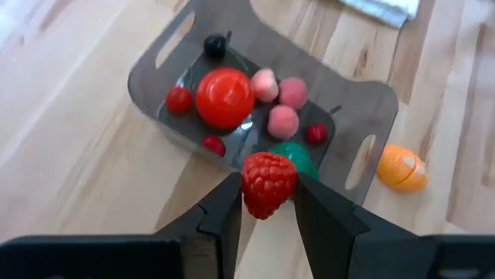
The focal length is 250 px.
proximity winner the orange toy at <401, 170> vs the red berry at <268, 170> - the red berry
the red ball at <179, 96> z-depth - 24 centimetres
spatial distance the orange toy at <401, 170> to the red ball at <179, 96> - 25 centimetres
